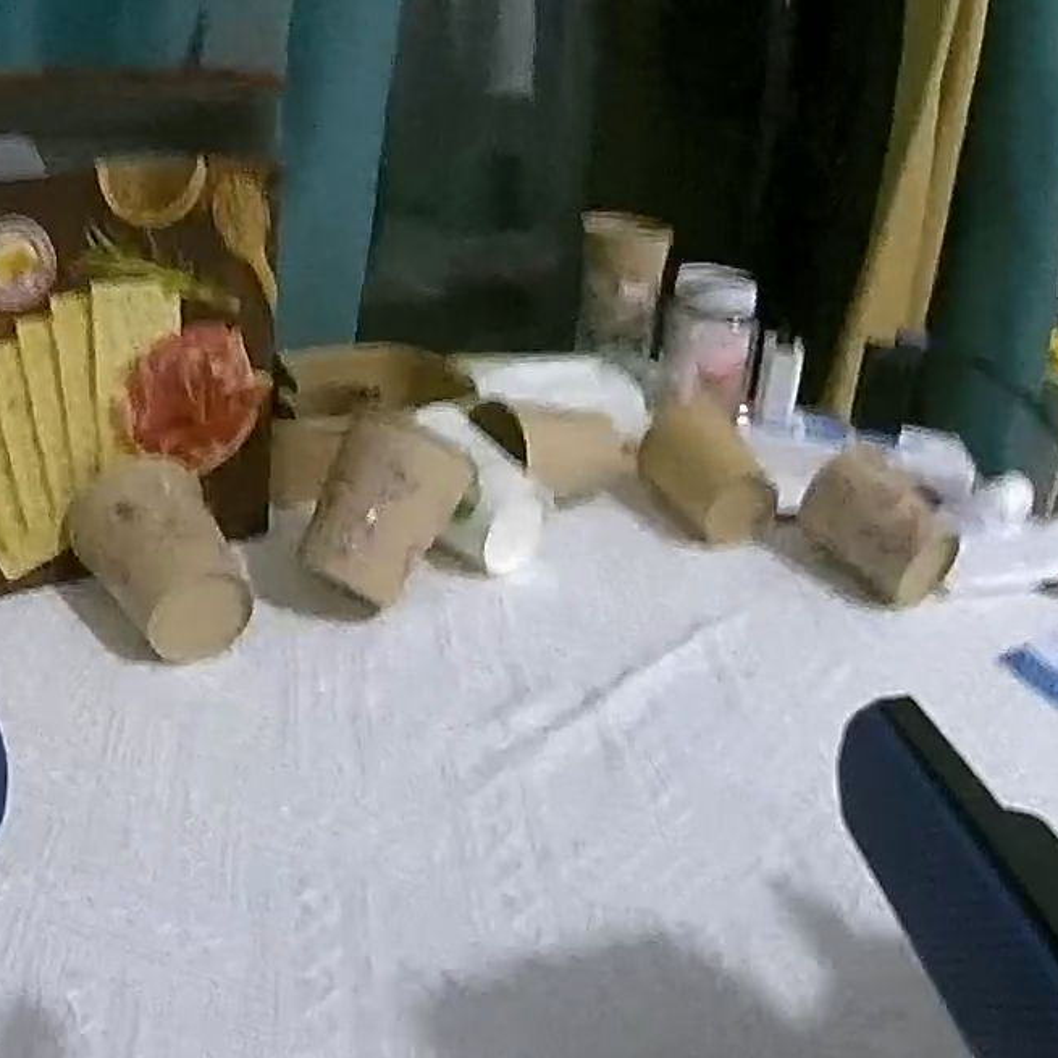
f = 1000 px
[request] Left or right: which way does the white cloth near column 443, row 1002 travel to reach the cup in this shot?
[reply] Left
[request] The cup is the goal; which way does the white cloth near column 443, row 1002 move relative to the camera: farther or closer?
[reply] Farther
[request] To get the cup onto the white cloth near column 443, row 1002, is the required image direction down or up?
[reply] Down
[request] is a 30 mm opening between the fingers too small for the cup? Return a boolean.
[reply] True
